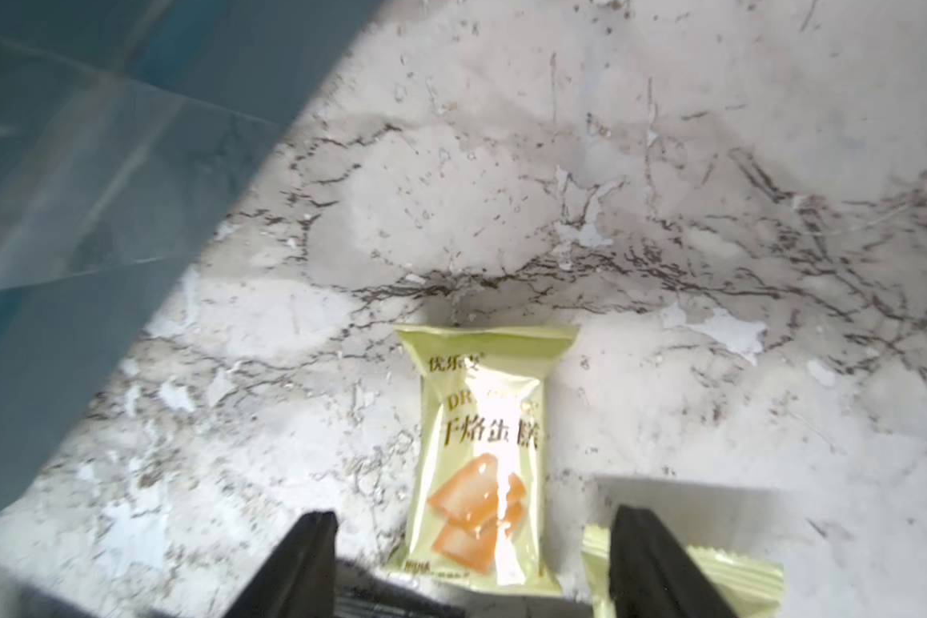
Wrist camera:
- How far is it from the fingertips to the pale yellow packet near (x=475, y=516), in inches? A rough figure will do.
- Estimated at 3 inches.
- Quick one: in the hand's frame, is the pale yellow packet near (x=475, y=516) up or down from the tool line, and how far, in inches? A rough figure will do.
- The gripper should go 2 inches down.
